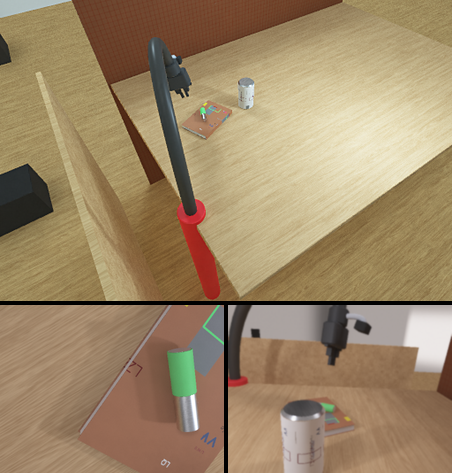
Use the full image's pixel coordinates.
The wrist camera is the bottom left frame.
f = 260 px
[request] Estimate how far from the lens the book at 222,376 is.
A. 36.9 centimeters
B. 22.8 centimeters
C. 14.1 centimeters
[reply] B
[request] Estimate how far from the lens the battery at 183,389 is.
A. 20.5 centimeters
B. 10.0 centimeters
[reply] A
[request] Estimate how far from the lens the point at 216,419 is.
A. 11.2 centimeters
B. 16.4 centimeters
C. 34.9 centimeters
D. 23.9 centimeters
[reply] D
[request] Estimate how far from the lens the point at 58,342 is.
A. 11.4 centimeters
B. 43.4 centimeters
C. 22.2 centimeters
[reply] C
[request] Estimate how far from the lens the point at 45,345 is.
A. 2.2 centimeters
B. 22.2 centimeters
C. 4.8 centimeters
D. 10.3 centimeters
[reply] B
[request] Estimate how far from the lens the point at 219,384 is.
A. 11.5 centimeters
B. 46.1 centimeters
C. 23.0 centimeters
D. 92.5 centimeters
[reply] C
